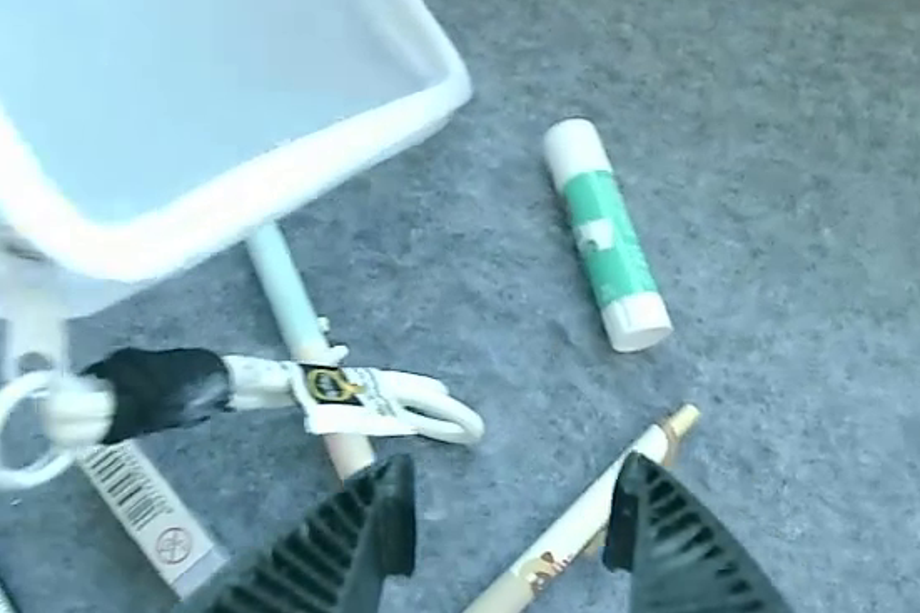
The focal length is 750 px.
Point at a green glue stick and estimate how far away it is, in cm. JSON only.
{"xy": [630, 303], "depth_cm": 24.3}
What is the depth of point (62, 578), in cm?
22.6
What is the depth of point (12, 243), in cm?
13.3
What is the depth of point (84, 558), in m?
0.228
